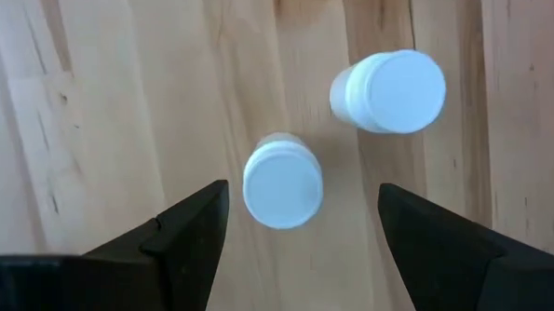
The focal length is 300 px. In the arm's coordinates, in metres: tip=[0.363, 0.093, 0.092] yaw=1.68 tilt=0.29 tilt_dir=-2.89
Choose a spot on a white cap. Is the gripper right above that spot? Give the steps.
White cap: at (282, 188)
Going straight down, the gripper lands at: (307, 186)
Offset right in the picture: about -0.010 m
Offset up in the picture: about -0.001 m
Picture right, in the arm's axes = (cos(yaw), sin(yaw)) = (cos(1.68), sin(1.68)) = (-0.109, 0.994)
Picture up, in the arm's axes = (-sin(yaw), cos(yaw)) = (-0.994, -0.109)
Move = offset right * picture right + offset up * picture up = -0.010 * (-0.109, 0.994) + (-0.001) * (-0.994, -0.109) = (0.002, -0.010) m
Goal = tip + move = (0.363, 0.093) + (0.002, -0.010) = (0.365, 0.083) m
Distance to move = sqrt(0.002^2 + (-0.010)^2) = 0.010 m
Lined up (within 0.02 m)? 0.010 < 0.02, so yes
